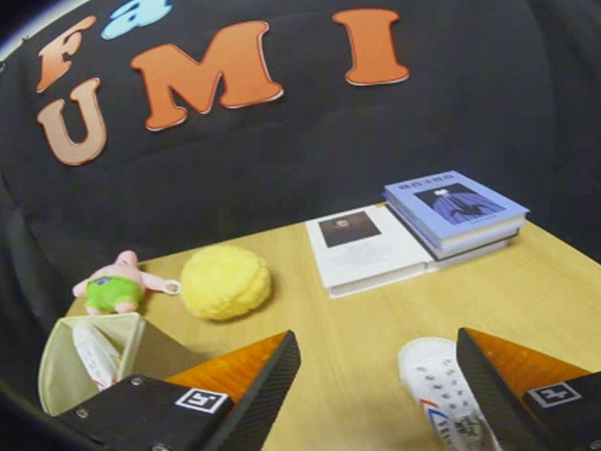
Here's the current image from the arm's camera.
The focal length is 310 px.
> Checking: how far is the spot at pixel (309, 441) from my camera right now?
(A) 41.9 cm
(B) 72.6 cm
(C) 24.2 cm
C
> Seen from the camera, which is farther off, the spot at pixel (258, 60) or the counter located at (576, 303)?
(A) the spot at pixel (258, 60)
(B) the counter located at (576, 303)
A
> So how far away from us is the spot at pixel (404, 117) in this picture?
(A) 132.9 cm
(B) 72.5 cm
B
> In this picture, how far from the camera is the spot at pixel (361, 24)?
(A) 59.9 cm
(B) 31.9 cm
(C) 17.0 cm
A
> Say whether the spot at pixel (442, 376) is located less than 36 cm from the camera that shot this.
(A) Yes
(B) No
A
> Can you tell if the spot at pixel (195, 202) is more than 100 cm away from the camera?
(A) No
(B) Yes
A
